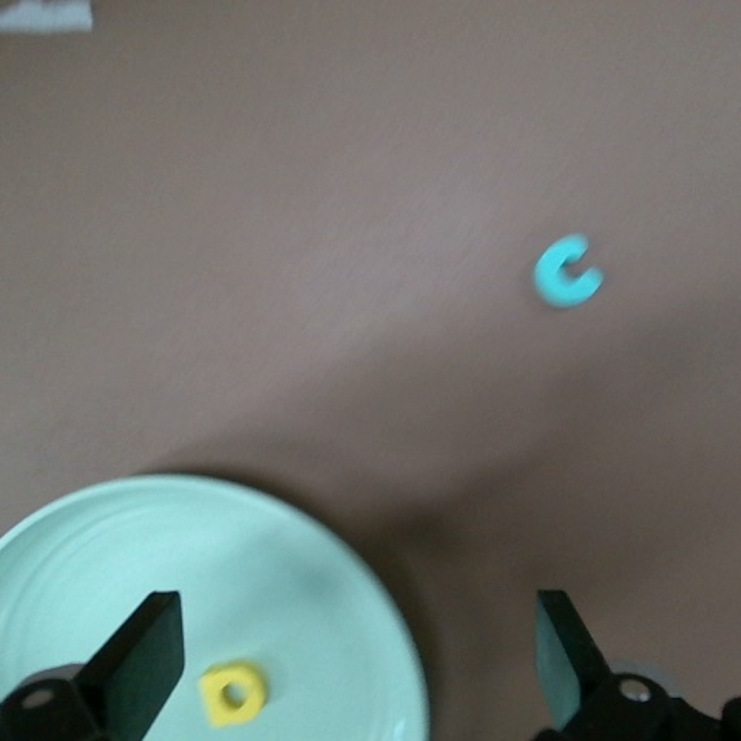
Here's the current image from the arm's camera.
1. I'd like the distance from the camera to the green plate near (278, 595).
243 mm
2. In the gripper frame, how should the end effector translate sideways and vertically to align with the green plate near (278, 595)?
left: 39 mm, down: 33 mm
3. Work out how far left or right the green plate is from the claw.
left: 39 mm
